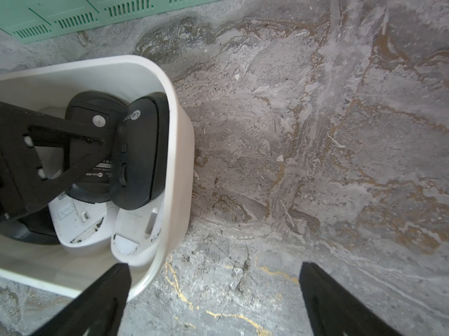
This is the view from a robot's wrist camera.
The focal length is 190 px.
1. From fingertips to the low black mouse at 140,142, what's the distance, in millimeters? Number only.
110
